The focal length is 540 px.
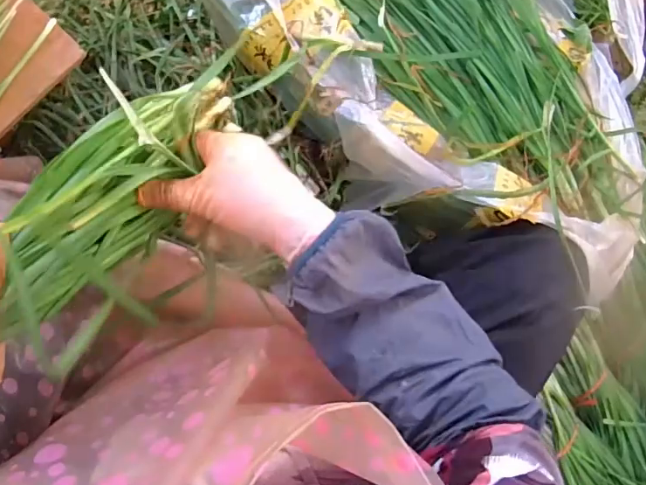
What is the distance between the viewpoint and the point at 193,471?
0.23m

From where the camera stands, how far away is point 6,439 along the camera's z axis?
0.33 meters

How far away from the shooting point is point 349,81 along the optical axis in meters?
0.49

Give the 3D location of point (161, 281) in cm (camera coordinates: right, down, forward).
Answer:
(-13.0, 3.2, 41.8)

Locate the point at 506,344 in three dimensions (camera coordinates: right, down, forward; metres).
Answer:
(0.164, 0.086, 0.443)

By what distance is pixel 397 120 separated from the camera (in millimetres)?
528

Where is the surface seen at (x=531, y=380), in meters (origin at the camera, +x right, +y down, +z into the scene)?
(0.198, 0.120, 0.453)

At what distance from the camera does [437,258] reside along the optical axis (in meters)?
0.53

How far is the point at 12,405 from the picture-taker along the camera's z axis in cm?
33.9

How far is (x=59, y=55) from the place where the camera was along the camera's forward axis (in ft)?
1.52

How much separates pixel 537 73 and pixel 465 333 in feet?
1.16

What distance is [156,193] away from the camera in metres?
0.35

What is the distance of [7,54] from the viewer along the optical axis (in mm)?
449
